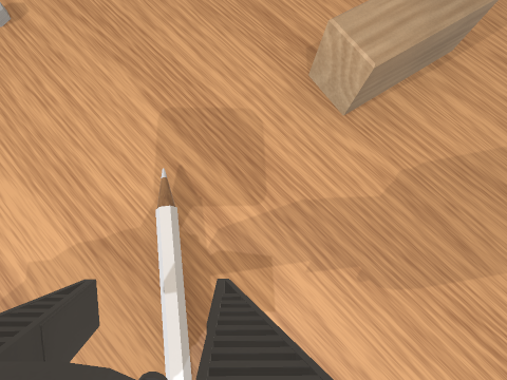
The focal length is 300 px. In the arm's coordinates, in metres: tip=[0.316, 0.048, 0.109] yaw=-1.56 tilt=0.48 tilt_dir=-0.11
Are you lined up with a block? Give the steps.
Block: pixel (388, 44)
Spot straight below the gripper: (168, 301)
Gap right in the image ~ 0.094 m
Gap up in the image ~ 0.110 m
Image right, in the arm's axes = (cos(yaw), sin(yaw)) = (cos(-1.56), sin(-1.56)) = (0.011, -1.000)
Image up, in the arm's axes = (-sin(yaw), cos(yaw)) = (1.000, 0.011)
Move = gap right * image right + gap up * image up = 0.094 * (0.011, -1.000) + 0.110 * (1.000, 0.011) = (0.111, -0.093) m
Goal = tip + move = (0.316, 0.048) + (0.111, -0.093) = (0.427, -0.045) m
Length of the move = sqrt(0.111**2 + (-0.093)**2) = 0.145 m
Lined up (within 0.02 m)? 0.145 >= 0.02, so no
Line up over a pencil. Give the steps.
Pencil: pixel (172, 286)
Spot straight below the gripper: (168, 301)
Gap right in the image ~ 0.001 m
Gap up in the image ~ 0.006 m
Image right, in the arm's axes = (cos(yaw), sin(yaw)) = (cos(-1.56), sin(-1.56)) = (0.011, -1.000)
Image up, in the arm's axes = (-sin(yaw), cos(yaw)) = (1.000, 0.011)
Move = gap right * image right + gap up * image up = 0.001 * (0.011, -1.000) + 0.006 * (1.000, 0.011) = (0.006, -0.001) m
Goal = tip + move = (0.316, 0.048) + (0.006, -0.001) = (0.322, 0.047) m
Length of the move = sqrt(0.006**2 + (-0.001)**2) = 0.006 m
Lined up before moving (within 0.02 m)? 0.006 < 0.02, so yes
